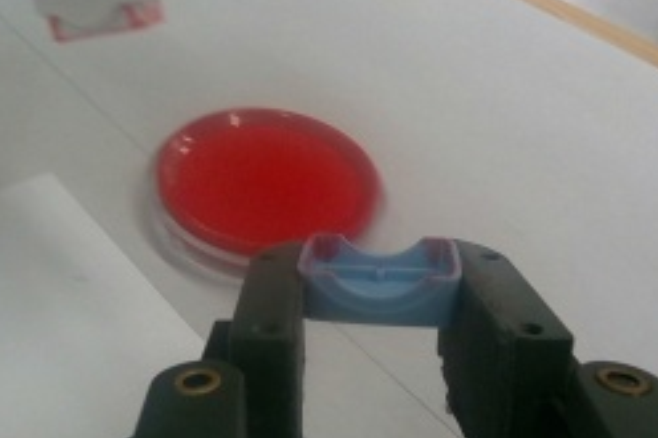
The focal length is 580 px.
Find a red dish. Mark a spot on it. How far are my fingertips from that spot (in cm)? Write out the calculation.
Where the fingertips would meet: at (368, 290), depth: about 11.2 cm
Red dish: at (266, 181), depth: about 19.4 cm
Ahead = object depth - fingertip depth = 19.4 - 11.2 = 8.2 cm
Right of the fingertips: about -2.8 cm
Down from the fingertips: about -3.2 cm
Distance = sqrt(ahead^2 + right^2 + down^2) = sqrt(8.2^2 + (-2.8)^2 + (-3.2)^2) = 9.2 cm
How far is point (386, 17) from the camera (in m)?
0.331
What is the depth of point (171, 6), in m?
0.298
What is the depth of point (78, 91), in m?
0.234
